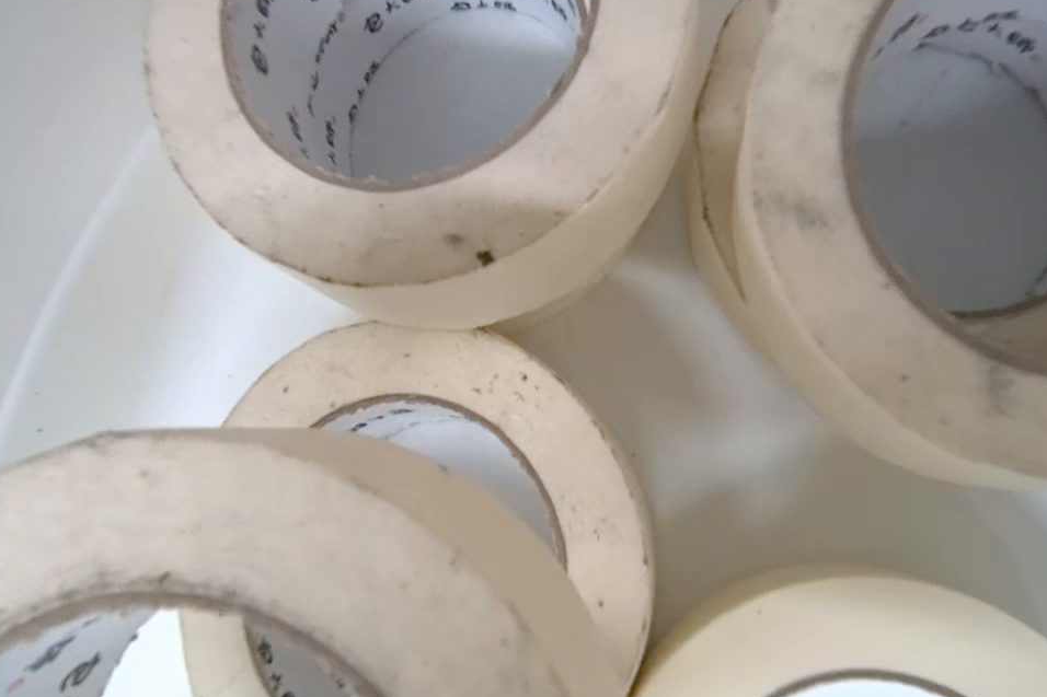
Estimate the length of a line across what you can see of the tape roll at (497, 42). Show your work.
Real size ~ 11.4 cm
Opposite edges: (148, 42), (697, 42)
Apparent size = 697 - 148 = 549 px
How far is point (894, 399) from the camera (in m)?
0.124
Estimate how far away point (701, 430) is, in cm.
19.9
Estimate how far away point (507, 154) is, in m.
0.140
